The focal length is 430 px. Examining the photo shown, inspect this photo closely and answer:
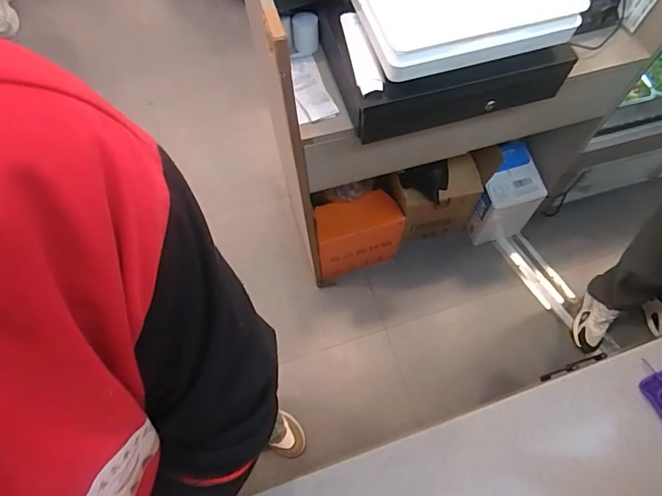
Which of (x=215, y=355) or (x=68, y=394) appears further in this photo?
(x=215, y=355)

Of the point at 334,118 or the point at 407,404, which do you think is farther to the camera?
the point at 407,404

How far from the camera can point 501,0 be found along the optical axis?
0.735 meters

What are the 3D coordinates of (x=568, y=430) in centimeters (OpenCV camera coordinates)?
(30.1, 23.1, 51.4)

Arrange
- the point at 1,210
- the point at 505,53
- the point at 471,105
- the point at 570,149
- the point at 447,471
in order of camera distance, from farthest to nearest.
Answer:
the point at 570,149
the point at 471,105
the point at 505,53
the point at 447,471
the point at 1,210

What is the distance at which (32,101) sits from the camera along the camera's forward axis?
16.6 centimetres

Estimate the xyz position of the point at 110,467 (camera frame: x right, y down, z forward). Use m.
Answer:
(-0.112, 0.113, 0.229)

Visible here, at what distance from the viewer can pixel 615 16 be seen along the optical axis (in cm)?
79.5

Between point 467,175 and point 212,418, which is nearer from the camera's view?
point 212,418

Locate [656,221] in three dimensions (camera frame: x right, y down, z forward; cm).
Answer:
(76.6, -6.3, 93.8)

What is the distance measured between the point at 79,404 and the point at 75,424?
1.1 cm

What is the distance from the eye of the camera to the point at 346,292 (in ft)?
4.496

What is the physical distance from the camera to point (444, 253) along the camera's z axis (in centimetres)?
140.3

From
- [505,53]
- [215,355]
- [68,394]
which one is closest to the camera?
[68,394]

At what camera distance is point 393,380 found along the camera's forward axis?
1.210 meters

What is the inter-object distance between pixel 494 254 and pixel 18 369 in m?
1.383

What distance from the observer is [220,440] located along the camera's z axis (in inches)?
12.24

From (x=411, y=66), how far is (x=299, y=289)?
2.932 ft

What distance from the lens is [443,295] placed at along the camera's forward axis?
4.457ft

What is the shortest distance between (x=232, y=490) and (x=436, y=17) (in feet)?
2.590

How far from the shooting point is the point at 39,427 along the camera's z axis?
19.6cm

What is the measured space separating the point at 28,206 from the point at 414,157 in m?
0.771

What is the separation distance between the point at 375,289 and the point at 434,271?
20.9 centimetres
